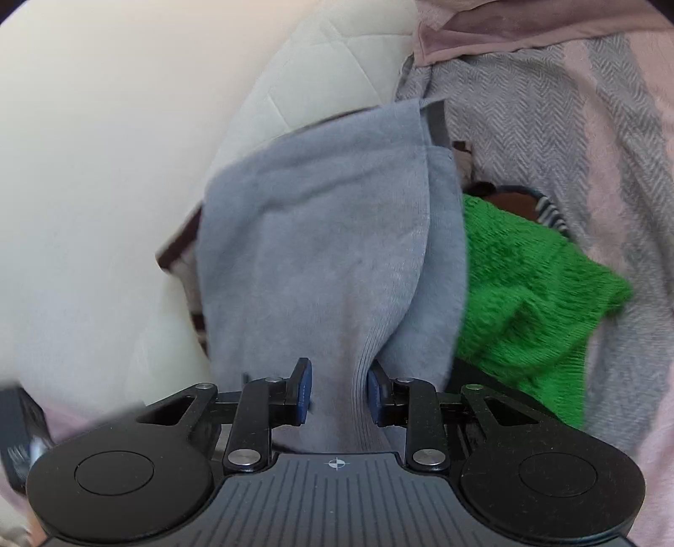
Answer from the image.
Q: Distance of point (550, 235) from the lens (millimetres)? Reply in plain English.
A: Point (550, 235) appears at a camera distance of 177 millimetres.
Q: How far from the camera would you say point (80, 419) is (millimetres)? Reply in plain English.
A: The distance between the lens and point (80, 419) is 476 millimetres.
Q: How far does point (397, 164) lie from the point of view of this shot (millimetres)? Reply in plain English.
A: The picture puts point (397, 164) at a depth of 171 millimetres.
